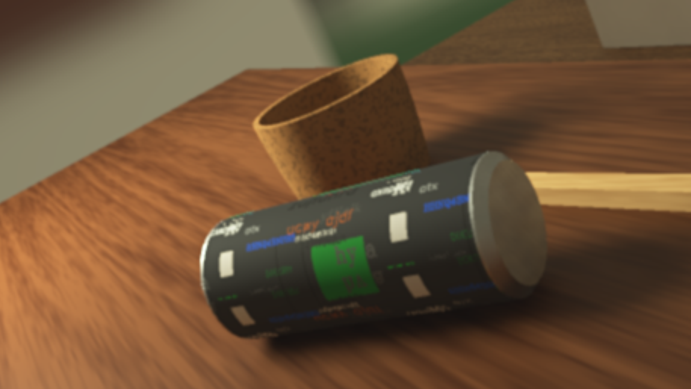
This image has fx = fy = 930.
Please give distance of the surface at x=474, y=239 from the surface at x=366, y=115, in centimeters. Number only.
18.2
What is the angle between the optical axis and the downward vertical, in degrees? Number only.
73
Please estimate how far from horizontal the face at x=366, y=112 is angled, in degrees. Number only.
87
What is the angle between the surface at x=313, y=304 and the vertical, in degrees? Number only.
10
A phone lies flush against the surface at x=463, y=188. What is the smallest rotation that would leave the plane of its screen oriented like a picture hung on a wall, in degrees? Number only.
60
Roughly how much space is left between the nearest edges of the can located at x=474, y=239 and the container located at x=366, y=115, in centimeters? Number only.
7.8
